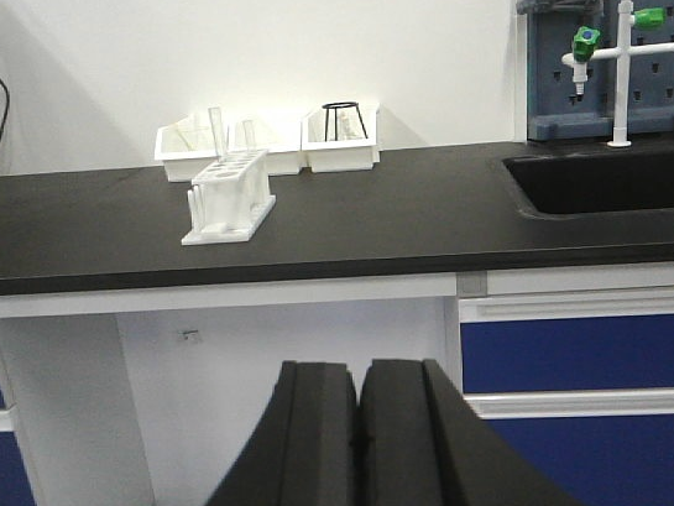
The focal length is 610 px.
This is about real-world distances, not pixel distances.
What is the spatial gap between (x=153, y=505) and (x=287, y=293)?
0.89m

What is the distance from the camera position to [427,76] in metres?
1.42

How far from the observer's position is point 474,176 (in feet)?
3.73

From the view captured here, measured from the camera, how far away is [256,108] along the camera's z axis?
1.49 meters

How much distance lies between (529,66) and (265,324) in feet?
2.68

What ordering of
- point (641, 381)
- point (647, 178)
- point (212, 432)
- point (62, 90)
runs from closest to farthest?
point (641, 381)
point (647, 178)
point (212, 432)
point (62, 90)

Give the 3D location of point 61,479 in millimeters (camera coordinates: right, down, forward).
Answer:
(-471, 388, 1081)

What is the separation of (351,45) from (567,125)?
0.52m

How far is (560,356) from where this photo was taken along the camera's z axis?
81.3cm

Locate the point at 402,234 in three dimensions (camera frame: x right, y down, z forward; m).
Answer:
(0.092, -0.026, 0.853)

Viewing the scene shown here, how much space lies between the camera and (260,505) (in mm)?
76

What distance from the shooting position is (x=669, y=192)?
1222mm

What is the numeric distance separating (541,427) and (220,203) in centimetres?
55.6

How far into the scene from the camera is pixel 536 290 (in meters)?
0.78

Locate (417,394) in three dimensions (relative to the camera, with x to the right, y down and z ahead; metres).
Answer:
(0.014, 0.024, 0.105)

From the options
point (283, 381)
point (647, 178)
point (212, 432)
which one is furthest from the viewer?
point (212, 432)

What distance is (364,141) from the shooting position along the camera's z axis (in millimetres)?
1255

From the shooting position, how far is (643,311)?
0.78 meters

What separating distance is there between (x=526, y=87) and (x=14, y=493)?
1.27 metres

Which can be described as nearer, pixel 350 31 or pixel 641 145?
pixel 641 145

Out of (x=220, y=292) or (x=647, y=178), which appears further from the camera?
(x=647, y=178)

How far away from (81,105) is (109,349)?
0.65 meters

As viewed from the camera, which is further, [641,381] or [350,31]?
[350,31]
